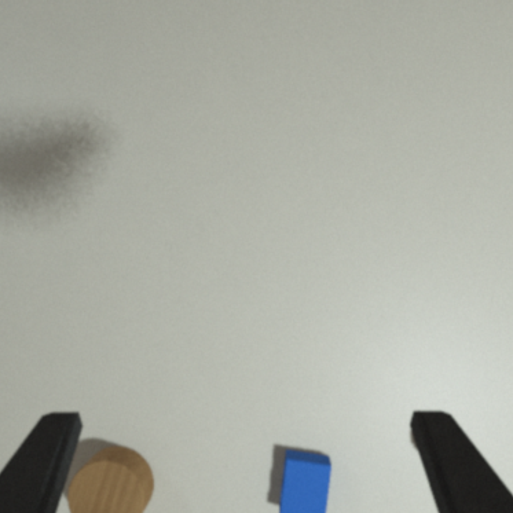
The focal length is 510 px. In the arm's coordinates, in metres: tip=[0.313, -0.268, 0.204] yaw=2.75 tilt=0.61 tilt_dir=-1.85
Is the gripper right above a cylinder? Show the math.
Cylinder: at (110, 490)
Spot straight below the gripper: (272, 312)
Gap right in the picture ≈ -0.123 m
Gap up in the picture ≈ -0.133 m
Picture right, in the arm's axes = (cos(yaw), sin(yaw)) = (cos(2.75), sin(2.75)) = (-0.924, 0.382)
Picture up, in the arm's axes = (-sin(yaw), cos(yaw)) = (-0.382, -0.924)
Move = gap right · picture right + gap up · picture up = -0.123 · (-0.924, 0.382) + (-0.133) · (-0.382, -0.924) = (0.164, 0.076) m
Target = tip + move = (0.313, -0.268) + (0.164, 0.076) = (0.477, -0.192) m
Length of the move = √(0.164² + 0.076²) = 0.181 m
Lined up (within 0.02 m)? 0.181 ≥ 0.02, so no
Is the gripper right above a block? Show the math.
Block: at (304, 487)
Spot straight below the gripper: (272, 312)
Gap right in the picture ≈ 0.025 m
Gap up in the picture ≈ -0.130 m
Picture right, in the arm's axes = (cos(yaw), sin(yaw)) = (cos(2.75), sin(2.75)) = (-0.924, 0.382)
Picture up, in the arm's axes = (-sin(yaw), cos(yaw)) = (-0.382, -0.924)
Move = gap right · picture right + gap up · picture up = 0.025 · (-0.924, 0.382) + (-0.130) · (-0.382, -0.924) = (0.027, 0.130) m
Target = tip + move = (0.313, -0.268) + (0.027, 0.130) = (0.340, -0.138) m
Length of the move = √(0.027² + 0.130²) = 0.133 m
Lined up (within 0.02 m)? 0.133 ≥ 0.02, so no
